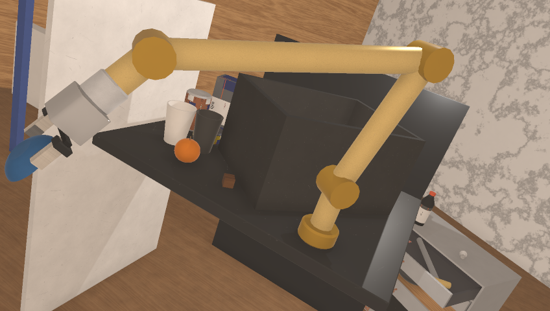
Out of the cup @ 178,120 and the bowl @ 22,157, closest to the camera is the bowl.
Comparing how far the block @ 228,181 and the spot at 119,50 are from the camera, the nearer is the block @ 228,181.
Comparing the spot at 270,43 and the spot at 375,184, the smaller distance from the camera belongs to the spot at 270,43.
The camera depth at the spot at 160,302 is 1505 mm.
distance from the spot at 112,218 to the cup @ 178,120 is roughly 638 mm
